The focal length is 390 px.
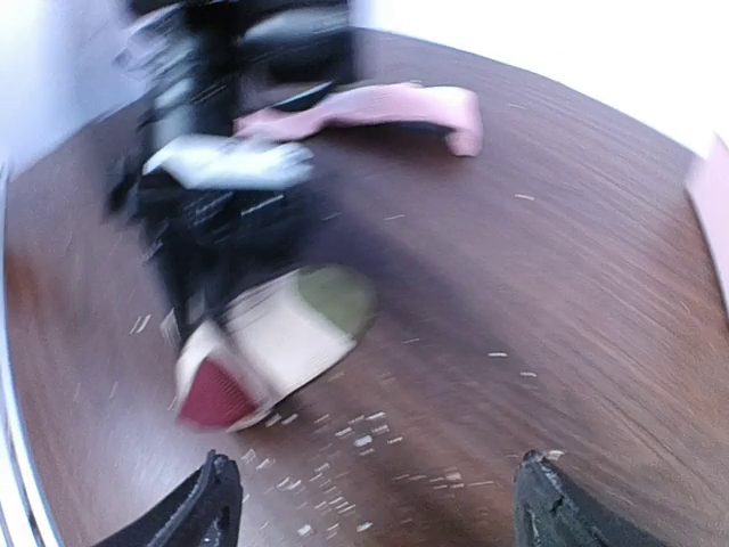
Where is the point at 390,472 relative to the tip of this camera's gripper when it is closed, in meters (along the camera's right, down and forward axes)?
(0.008, 0.045, 0.081)

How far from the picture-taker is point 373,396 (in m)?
0.200

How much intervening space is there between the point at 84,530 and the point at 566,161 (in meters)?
0.481

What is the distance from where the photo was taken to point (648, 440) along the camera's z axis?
0.552 feet

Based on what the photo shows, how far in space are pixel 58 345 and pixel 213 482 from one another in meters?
0.243

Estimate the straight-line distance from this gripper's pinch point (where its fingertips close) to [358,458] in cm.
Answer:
9.5

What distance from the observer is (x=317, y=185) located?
0.319 metres

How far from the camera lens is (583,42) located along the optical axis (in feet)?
1.388

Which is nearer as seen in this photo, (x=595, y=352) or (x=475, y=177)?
(x=595, y=352)

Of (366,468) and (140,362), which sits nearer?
(366,468)

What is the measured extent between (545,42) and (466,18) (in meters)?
0.146

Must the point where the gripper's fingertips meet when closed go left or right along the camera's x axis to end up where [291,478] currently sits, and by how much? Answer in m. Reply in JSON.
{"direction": "left", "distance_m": 0.041}

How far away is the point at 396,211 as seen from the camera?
0.294 meters

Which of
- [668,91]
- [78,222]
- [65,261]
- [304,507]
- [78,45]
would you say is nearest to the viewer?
[304,507]

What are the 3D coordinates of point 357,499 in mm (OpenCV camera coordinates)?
(-6, 110, 164)

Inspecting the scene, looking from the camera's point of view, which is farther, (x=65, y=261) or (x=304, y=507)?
(x=65, y=261)

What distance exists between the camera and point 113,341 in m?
0.223

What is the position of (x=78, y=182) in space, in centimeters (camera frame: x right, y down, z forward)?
(-34.4, -10.3, 35.7)

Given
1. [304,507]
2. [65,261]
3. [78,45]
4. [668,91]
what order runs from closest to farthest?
[304,507]
[65,261]
[668,91]
[78,45]

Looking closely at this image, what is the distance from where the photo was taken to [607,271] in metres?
0.249

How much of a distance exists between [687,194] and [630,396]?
27.3cm

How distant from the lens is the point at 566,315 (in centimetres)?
22.7

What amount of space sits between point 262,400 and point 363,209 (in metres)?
0.164

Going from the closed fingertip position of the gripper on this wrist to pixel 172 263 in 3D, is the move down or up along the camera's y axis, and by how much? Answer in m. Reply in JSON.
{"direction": "up", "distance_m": 0.058}

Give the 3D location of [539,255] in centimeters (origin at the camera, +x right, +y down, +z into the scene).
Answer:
(12.2, -1.1, 26.0)

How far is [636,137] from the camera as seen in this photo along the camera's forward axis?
1.254 feet

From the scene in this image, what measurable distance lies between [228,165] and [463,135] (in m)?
0.265
